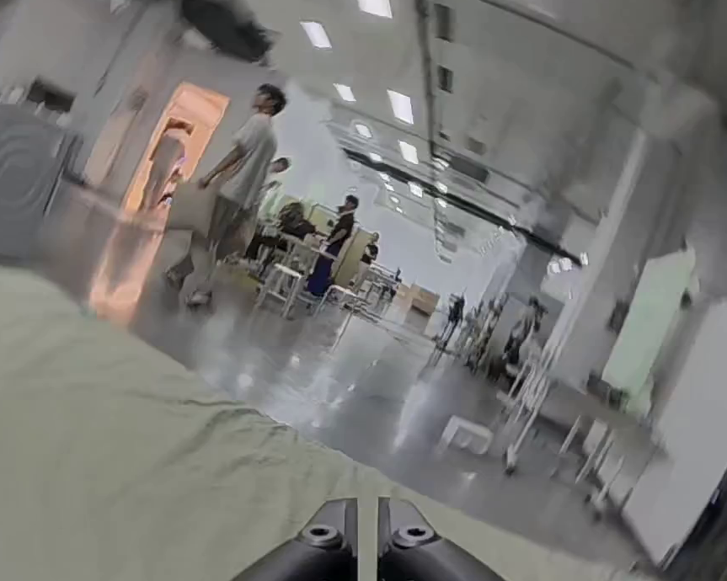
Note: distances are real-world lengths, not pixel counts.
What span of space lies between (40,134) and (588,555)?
3.604 metres

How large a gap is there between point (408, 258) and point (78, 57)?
20.196 ft

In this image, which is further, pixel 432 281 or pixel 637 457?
pixel 432 281

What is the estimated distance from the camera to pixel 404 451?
2636 mm

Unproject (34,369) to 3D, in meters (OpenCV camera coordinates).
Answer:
(-0.510, 0.121, 0.625)

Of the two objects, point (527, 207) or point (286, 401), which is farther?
point (527, 207)

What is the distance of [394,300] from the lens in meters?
7.522

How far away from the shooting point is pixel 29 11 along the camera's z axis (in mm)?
4823

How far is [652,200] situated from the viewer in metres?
5.487

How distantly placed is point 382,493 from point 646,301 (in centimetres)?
415.0

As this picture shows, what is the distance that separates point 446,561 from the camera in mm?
77

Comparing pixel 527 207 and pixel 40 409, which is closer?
pixel 40 409

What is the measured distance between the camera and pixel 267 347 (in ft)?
11.503

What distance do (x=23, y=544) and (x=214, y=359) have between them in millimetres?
2439

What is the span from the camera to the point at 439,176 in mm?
7700

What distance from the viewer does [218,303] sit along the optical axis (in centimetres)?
411.7

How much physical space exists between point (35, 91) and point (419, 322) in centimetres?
673.9

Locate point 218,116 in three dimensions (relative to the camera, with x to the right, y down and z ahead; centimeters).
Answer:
(-225.2, -270.7, 694.5)

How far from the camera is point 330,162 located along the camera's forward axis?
25.723 ft

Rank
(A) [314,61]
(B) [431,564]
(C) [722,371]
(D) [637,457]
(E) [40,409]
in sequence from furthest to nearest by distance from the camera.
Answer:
1. (A) [314,61]
2. (D) [637,457]
3. (C) [722,371]
4. (E) [40,409]
5. (B) [431,564]

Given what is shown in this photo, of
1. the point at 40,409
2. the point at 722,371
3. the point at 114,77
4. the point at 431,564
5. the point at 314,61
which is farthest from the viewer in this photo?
the point at 314,61

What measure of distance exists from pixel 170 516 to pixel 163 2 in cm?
828.2

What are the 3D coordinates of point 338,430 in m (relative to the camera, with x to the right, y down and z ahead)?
(-0.137, 0.759, 2.523)
